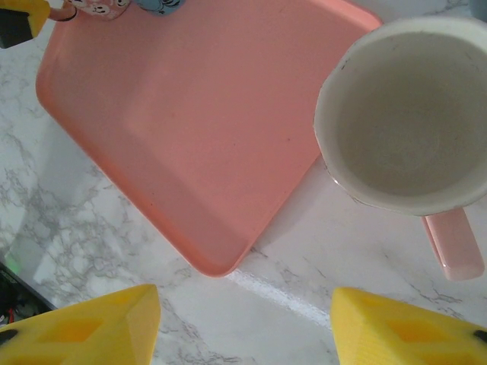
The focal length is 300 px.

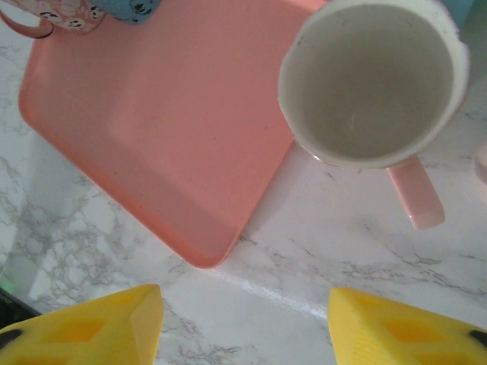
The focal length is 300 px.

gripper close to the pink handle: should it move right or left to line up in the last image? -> right
